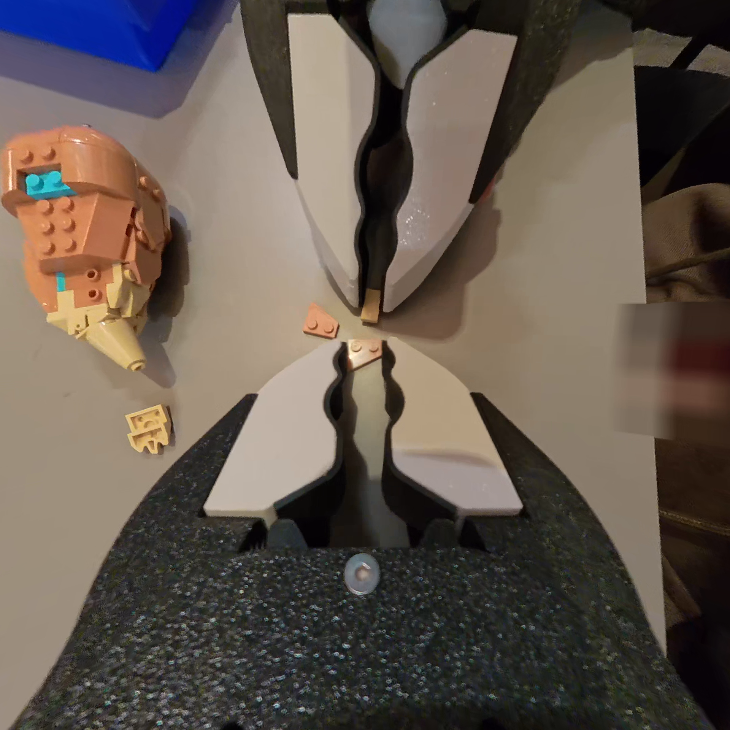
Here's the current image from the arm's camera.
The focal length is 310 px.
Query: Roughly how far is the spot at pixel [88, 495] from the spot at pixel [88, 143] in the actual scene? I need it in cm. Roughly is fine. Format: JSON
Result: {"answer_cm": 14}
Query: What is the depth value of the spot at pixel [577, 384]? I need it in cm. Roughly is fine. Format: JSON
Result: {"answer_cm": 14}
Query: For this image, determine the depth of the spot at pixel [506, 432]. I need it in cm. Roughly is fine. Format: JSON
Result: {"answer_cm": 8}
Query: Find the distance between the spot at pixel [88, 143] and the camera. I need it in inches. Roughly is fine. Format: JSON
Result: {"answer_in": 5}
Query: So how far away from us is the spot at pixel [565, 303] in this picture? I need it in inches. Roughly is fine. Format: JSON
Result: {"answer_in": 6}
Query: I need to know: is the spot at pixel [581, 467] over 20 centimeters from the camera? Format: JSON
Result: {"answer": false}
